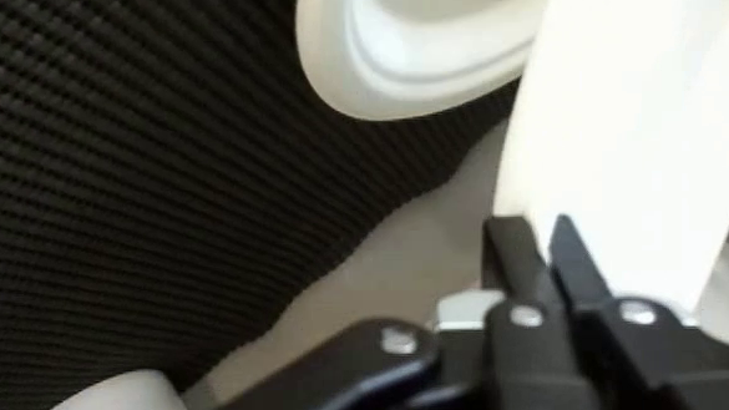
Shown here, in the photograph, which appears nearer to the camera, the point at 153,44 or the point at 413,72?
the point at 153,44

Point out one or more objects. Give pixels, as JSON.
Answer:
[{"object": "white plate", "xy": [687, 11]}]

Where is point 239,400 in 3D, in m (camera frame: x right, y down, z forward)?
(-0.015, 0.023, 0.109)

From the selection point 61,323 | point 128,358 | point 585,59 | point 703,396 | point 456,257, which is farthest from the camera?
point 456,257

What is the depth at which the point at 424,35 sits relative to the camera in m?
0.28

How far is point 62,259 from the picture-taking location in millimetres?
276

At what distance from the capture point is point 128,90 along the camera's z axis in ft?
0.75

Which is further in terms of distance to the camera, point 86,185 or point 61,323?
point 61,323

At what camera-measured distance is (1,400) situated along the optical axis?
12.90 inches

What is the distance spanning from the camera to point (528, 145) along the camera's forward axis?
16.0 centimetres

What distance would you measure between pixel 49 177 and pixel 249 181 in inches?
3.54

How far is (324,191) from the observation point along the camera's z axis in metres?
0.36

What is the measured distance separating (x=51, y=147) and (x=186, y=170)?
0.06 m

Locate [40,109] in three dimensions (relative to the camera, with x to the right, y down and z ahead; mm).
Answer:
(-75, -22, 212)

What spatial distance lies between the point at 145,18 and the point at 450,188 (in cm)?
25.6

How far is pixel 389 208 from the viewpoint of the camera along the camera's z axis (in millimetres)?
432

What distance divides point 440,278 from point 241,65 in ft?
0.69

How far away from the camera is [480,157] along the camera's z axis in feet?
1.46
